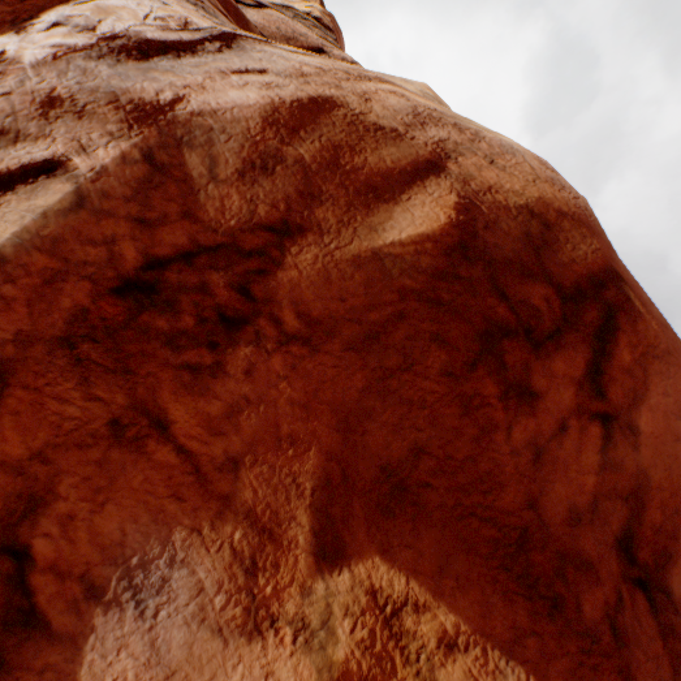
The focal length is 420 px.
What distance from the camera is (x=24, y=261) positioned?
10.1 ft

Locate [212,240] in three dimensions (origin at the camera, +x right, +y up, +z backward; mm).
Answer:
(-1117, 875, -3652)

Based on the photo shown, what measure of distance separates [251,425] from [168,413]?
613 millimetres

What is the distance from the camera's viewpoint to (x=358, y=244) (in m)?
3.76

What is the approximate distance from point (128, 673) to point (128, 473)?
1144mm

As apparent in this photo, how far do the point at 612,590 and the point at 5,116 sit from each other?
22.3ft

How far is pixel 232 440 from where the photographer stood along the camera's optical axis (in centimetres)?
310

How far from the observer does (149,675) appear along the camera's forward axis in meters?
2.37

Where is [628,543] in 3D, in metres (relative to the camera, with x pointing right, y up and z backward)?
(2.67, -1.89, -3.85)

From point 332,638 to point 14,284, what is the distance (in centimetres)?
333

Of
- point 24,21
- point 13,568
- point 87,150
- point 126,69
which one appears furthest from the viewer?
point 24,21

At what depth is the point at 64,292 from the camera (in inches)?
122

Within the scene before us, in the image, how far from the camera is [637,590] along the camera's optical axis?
373 centimetres

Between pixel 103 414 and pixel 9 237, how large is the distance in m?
1.52

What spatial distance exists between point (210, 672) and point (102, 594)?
811 mm

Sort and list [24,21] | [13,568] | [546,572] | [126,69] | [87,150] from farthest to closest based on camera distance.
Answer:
[24,21]
[126,69]
[87,150]
[546,572]
[13,568]

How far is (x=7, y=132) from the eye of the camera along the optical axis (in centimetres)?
373

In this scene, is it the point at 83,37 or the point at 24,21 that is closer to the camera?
the point at 83,37

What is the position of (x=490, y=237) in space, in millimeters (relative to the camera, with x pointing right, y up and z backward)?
(1435, 986, -4039)

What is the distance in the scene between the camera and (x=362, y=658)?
271cm

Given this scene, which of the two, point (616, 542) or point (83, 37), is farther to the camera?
point (83, 37)

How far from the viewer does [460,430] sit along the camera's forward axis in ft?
11.7
